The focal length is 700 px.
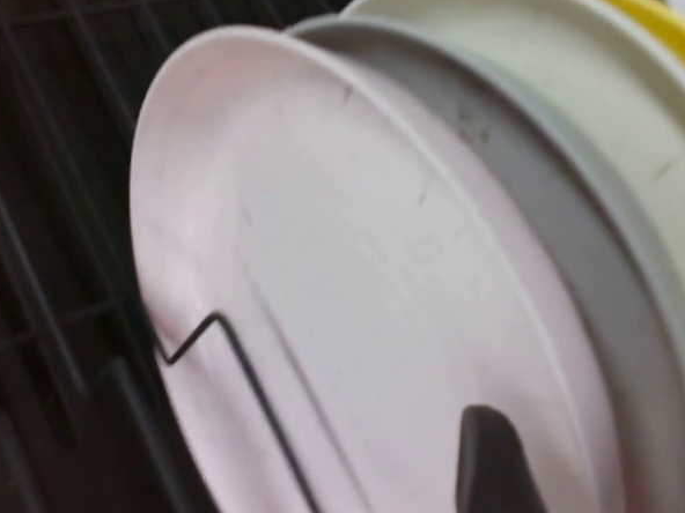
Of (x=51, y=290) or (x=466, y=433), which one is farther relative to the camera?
(x=51, y=290)

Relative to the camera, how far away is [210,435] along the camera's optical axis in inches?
10.40

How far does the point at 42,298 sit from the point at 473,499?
0.234 meters

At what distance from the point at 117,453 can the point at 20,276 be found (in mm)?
80

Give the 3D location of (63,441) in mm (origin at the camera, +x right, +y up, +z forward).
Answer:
(-106, -71, 264)

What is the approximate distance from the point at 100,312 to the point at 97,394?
0.033 meters

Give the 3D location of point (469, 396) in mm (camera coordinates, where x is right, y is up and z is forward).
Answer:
(29, -32, 160)

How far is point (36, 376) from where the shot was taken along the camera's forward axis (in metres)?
0.268

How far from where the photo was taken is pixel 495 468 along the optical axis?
9.0 centimetres

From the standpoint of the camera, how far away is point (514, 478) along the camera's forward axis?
8.8 cm

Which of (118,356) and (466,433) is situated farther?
(118,356)

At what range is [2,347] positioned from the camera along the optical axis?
264 mm

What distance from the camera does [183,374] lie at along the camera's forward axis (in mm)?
267

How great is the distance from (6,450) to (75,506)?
3.3 cm

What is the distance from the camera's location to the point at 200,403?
0.871 feet

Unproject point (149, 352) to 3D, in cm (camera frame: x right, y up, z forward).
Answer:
(-7.9, -3.9, 28.4)

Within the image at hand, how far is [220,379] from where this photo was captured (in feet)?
0.848

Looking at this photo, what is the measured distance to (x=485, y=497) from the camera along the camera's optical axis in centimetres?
8.4

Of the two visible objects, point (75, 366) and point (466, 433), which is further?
point (75, 366)
